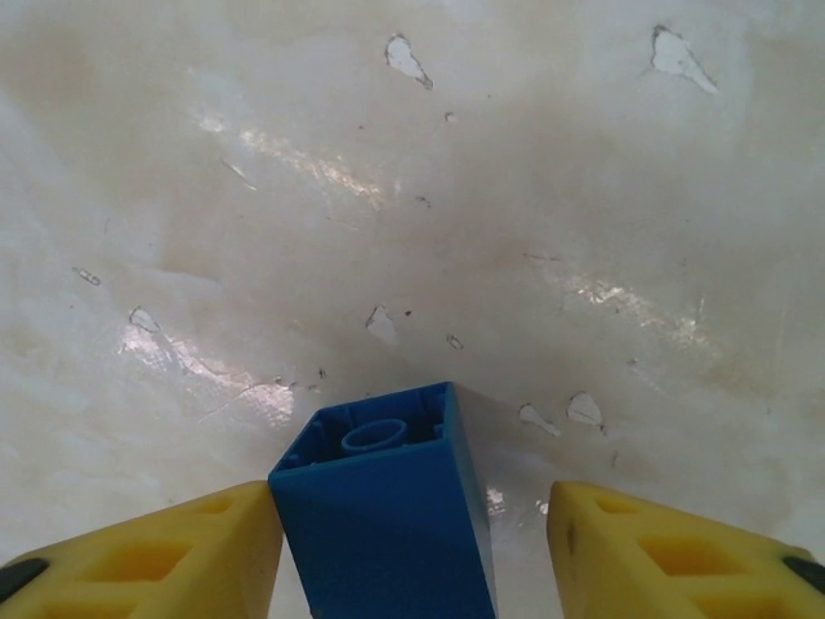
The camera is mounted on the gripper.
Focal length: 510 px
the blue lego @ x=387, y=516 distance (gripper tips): 1.1 cm
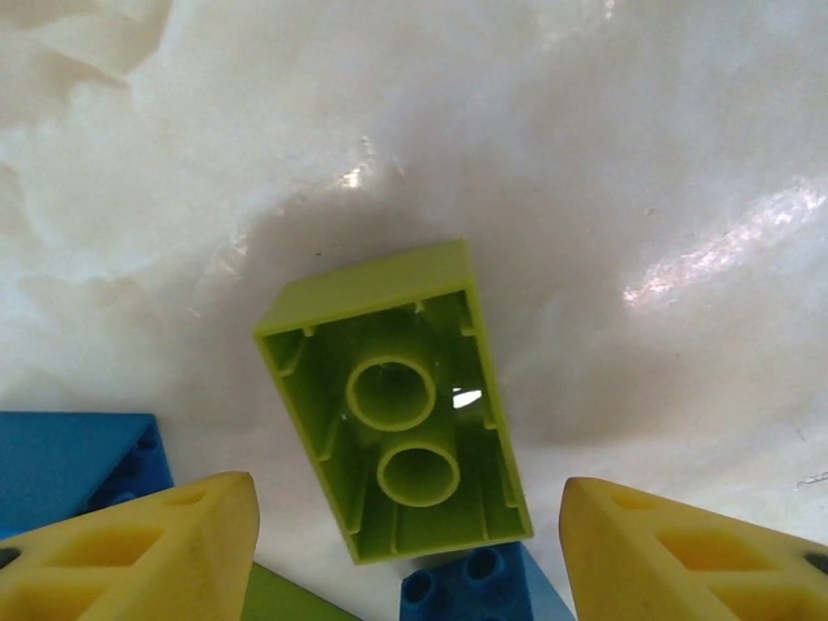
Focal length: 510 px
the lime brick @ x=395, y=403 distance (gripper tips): 2.4 cm
